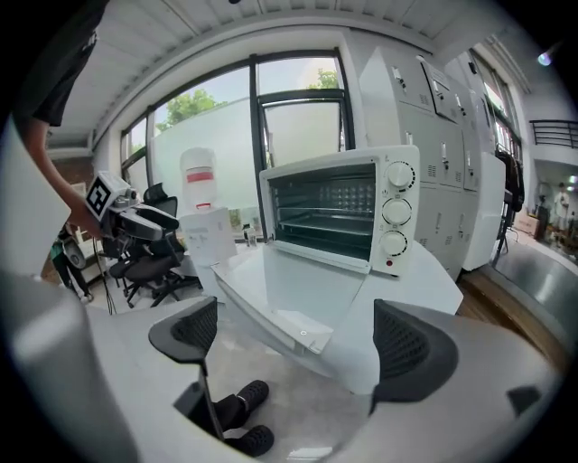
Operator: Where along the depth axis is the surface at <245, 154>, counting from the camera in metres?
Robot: 1.316 meters or so.
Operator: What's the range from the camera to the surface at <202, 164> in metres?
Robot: Roughly 0.888 meters from the viewpoint.
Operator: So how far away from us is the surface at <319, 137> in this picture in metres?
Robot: Depth: 1.301 meters.
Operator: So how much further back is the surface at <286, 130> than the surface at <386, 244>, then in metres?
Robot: Around 1.058 meters deeper.
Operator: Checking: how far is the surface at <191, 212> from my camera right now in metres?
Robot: I'd estimate 0.935 meters.
